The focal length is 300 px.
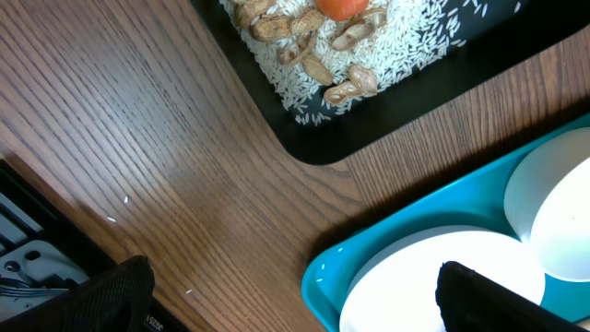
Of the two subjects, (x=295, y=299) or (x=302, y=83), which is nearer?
(x=302, y=83)

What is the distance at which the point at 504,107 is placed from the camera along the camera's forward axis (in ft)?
0.69

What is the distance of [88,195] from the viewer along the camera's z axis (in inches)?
8.29

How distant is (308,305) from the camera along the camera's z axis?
26.4 cm

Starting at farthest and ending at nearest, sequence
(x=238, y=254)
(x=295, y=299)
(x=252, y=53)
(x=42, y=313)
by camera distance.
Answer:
(x=295, y=299)
(x=238, y=254)
(x=252, y=53)
(x=42, y=313)

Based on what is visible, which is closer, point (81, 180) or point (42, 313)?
point (42, 313)

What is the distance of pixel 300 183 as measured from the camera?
0.22 metres

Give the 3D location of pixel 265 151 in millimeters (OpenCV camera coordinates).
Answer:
(-21, -11, 209)

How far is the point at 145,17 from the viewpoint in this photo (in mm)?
166

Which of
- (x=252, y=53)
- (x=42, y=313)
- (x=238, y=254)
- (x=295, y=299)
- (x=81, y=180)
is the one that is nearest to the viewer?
(x=42, y=313)

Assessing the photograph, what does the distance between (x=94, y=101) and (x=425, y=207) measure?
0.25 m

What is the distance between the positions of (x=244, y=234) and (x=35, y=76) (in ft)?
0.55

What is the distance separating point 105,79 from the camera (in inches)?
7.01

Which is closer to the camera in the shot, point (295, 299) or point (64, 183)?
point (64, 183)

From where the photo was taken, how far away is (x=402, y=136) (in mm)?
214

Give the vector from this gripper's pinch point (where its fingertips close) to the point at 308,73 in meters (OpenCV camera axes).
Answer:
(0.008, -0.090, 0.084)

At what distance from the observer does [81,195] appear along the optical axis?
0.689 feet

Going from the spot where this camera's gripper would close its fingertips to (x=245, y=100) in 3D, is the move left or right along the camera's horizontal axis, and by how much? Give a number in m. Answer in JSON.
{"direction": "left", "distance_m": 0.032}

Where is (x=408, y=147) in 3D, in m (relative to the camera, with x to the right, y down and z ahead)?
(0.082, -0.015, 0.219)

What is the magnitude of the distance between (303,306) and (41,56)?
0.897 ft

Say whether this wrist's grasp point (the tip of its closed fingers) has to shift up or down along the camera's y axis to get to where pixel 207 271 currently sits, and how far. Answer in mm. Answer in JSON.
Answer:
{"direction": "down", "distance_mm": 55}

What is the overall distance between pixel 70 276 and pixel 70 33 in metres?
0.17

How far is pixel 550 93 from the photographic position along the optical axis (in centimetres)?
21.0

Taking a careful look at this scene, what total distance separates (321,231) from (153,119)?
0.15 metres

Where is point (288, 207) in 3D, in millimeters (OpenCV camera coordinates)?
(-7, 32, 232)

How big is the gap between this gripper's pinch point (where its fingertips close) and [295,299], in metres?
0.20

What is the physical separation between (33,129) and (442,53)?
26.2cm
